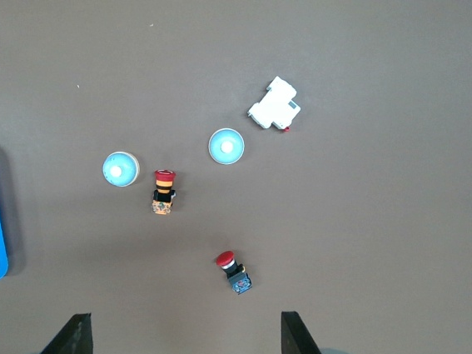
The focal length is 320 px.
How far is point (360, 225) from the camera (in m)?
0.605
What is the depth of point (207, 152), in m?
0.588
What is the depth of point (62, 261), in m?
0.639
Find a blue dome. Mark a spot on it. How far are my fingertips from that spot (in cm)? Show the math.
Where the fingertips would meet: pixel (186, 318), depth ≈ 16.4 cm
Blue dome: pixel (226, 143), depth ≈ 54.5 cm
Forward = object depth - fingertip depth = 54.5 - 16.4 = 38.1 cm
Right of the fingertips ≈ 4.3 cm
Down from the fingertips ≈ -15.7 cm
Distance = sqrt(forward^2 + right^2 + down^2) = sqrt(38.1^2 + 4.3^2 + (-15.7)^2) = 41.4 cm
